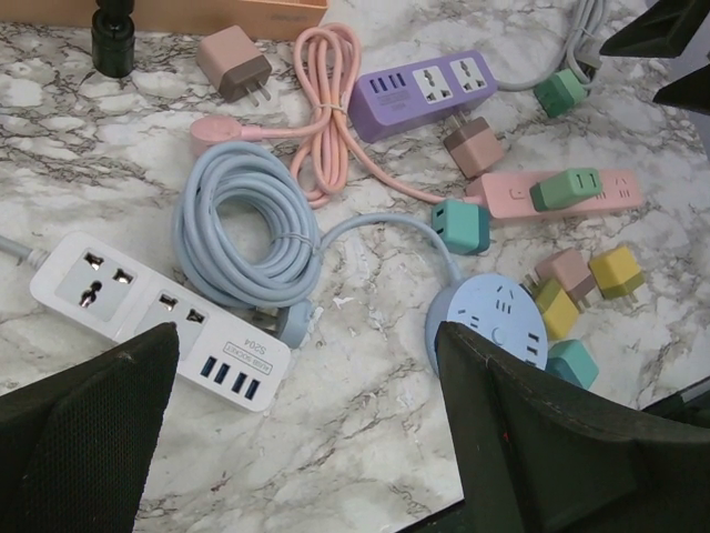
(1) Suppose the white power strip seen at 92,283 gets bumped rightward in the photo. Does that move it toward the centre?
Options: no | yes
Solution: yes
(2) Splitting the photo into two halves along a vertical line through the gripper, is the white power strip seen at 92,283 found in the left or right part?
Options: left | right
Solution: left
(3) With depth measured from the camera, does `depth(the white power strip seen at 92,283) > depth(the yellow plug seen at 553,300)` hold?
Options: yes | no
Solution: no
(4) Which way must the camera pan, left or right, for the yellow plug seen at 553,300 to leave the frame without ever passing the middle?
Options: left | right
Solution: left
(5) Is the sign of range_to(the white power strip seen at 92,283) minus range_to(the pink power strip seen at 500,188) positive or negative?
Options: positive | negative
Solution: negative
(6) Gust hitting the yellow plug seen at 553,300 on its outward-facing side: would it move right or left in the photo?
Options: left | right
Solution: left
